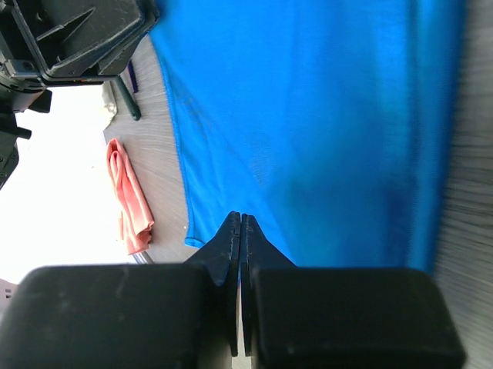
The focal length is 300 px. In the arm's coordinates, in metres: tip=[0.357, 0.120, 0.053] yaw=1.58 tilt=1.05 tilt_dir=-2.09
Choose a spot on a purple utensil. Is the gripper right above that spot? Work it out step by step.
Purple utensil: pixel (132, 77)
Going straight down, the gripper lands at: (298, 201)
Gap right in the picture ≈ -0.308 m
Gap up in the picture ≈ 0.044 m
Picture right, in the arm's axes = (cos(yaw), sin(yaw)) = (cos(1.58), sin(1.58)) = (-0.009, 1.000)
Picture up, in the arm's axes = (-sin(yaw), cos(yaw)) = (-1.000, -0.009)
Move = gap right × picture right + gap up × picture up = -0.308 × (-0.009, 1.000) + 0.044 × (-1.000, -0.009) = (-0.041, -0.308) m
Target = tip + move = (0.357, 0.120) + (-0.041, -0.308) = (0.316, -0.188) m
Length of the move = √((-0.041)² + (-0.308)²) = 0.311 m
Lined up (within 0.02 m)? 0.311 ≥ 0.02, so no
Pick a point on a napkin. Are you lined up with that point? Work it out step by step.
Napkin: pixel (323, 115)
Going straight down, the gripper lands at: (298, 201)
Gap right in the picture ≈ 0.013 m
Gap up in the picture ≈ 0.051 m
Picture right, in the arm's axes = (cos(yaw), sin(yaw)) = (cos(1.58), sin(1.58)) = (-0.009, 1.000)
Picture up, in the arm's axes = (-sin(yaw), cos(yaw)) = (-1.000, -0.009)
Move = gap right × picture right + gap up × picture up = 0.013 × (-0.009, 1.000) + 0.051 × (-1.000, -0.009) = (-0.051, 0.013) m
Target = tip + move = (0.357, 0.120) + (-0.051, 0.013) = (0.306, 0.133) m
Length of the move = √((-0.051)² + 0.013²) = 0.053 m
Lined up (within 0.02 m)? 0.053 ≥ 0.02, so no
